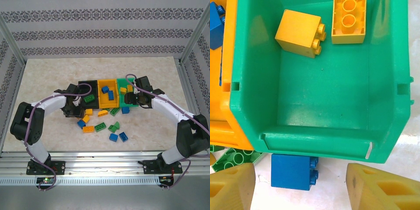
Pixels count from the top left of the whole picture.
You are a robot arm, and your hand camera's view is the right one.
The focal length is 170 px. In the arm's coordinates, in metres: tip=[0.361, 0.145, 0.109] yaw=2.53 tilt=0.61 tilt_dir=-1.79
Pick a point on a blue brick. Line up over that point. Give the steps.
Blue brick: pixel (293, 171)
Going straight down, the gripper lands at: (318, 153)
Error right in the picture ≈ -0.025 m
Error up in the picture ≈ -0.018 m
Picture right, in the arm's axes = (cos(yaw), sin(yaw)) = (cos(2.53), sin(2.53)) = (-0.819, 0.574)
Picture up, in the arm's axes = (-sin(yaw), cos(yaw)) = (-0.574, -0.819)
Move = error right × picture right + error up × picture up = -0.025 × (-0.819, 0.574) + (-0.018) × (-0.574, -0.819) = (0.031, 0.000) m
Goal = tip + move = (0.361, 0.145) + (0.031, 0.000) = (0.392, 0.145) m
Length of the move = √(0.031² + 0.000²) = 0.031 m
Lined up to begin with (within 0.02 m)? 0.031 ≥ 0.02, so no
